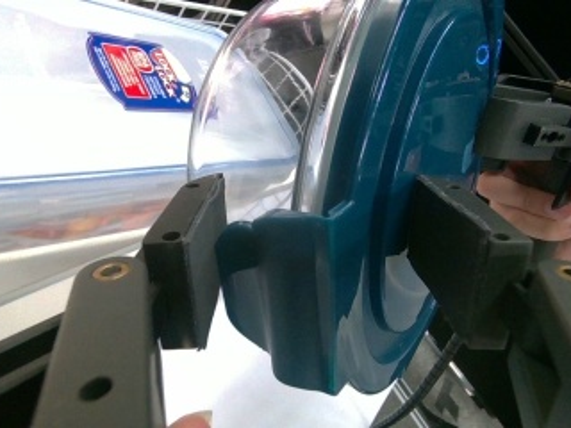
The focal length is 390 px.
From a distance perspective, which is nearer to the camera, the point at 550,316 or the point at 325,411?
the point at 550,316

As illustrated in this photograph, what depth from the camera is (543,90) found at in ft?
0.769

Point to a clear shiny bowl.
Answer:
(259,98)

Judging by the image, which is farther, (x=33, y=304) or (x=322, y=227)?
(x=33, y=304)

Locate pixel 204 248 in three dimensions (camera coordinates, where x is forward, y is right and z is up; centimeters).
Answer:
(8.8, -1.8, -0.8)

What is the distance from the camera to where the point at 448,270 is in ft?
0.301

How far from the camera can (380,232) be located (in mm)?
99

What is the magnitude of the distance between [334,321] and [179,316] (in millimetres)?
35

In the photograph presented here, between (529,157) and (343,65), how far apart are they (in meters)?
0.121

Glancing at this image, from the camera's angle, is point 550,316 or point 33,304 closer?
point 550,316

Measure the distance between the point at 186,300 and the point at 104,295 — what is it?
16 mm

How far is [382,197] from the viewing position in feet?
0.316

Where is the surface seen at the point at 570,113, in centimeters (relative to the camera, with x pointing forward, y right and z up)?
(16.1, 12.2, 4.3)

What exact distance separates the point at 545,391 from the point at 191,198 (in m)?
0.081

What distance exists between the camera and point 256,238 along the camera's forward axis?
0.092m

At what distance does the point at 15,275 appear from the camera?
1.166 feet

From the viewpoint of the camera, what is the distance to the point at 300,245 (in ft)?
0.287

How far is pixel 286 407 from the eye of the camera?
1.508 feet
